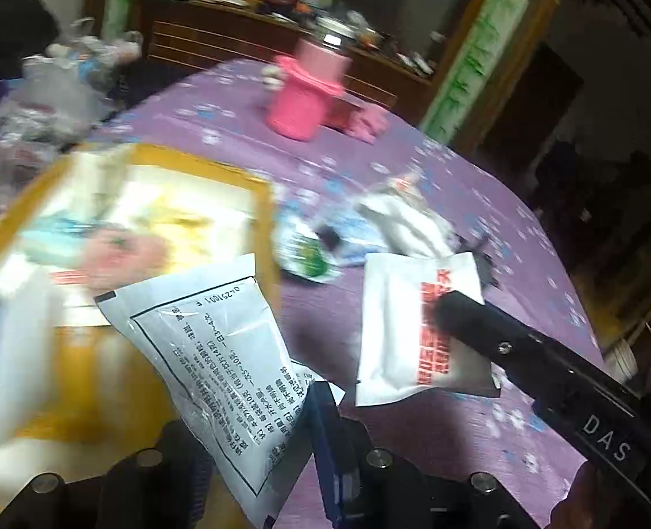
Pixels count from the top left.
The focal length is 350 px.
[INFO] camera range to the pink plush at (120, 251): 16.7 centimeters.
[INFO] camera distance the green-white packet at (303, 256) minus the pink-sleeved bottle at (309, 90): -14.1 centimeters.
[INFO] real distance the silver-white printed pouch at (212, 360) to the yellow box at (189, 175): 24.0 centimeters.
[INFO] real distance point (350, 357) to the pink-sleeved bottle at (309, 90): 35.5 centimeters.
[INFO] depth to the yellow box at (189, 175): 29.7 centimeters.
